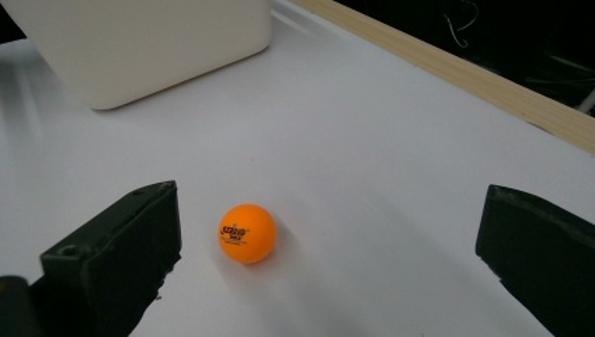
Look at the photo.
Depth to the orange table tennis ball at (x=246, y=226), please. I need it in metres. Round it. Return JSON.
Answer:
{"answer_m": 0.19}
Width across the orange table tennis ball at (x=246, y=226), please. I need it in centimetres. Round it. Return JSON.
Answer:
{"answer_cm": 4}
